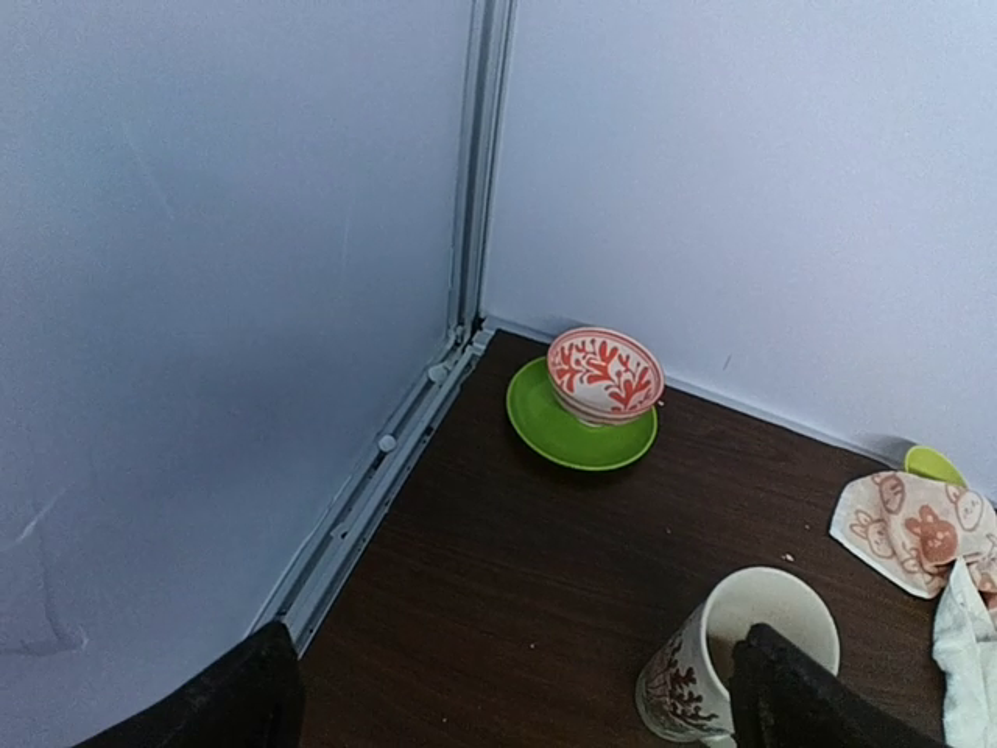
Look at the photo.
(1) How should the gripper move sideways to get away from the green saucer at (577, 444): to the left or to the right? Answer in JSON.
Solution: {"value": "left"}
(2) which direction in depth does the green saucer at (577, 444) travel to get to the mug: farther from the camera or closer to it? Answer in JSON.
Solution: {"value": "closer"}
(3) Should the gripper move to the right or to the left in order to line up with the mug? Answer in JSON.
Solution: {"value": "right"}
(4) In image coordinates, must the mug move up or down to reach the green saucer at (577, 444)? Answer in JSON.
Solution: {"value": "up"}
